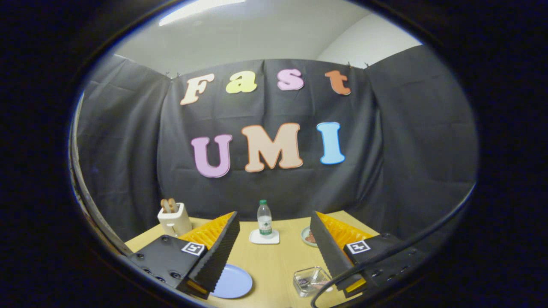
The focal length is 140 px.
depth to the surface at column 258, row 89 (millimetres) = 831
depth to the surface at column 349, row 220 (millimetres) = 647
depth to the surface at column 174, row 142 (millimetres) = 823
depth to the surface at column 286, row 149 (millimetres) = 817
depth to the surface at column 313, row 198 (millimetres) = 814
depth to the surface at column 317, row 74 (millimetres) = 804
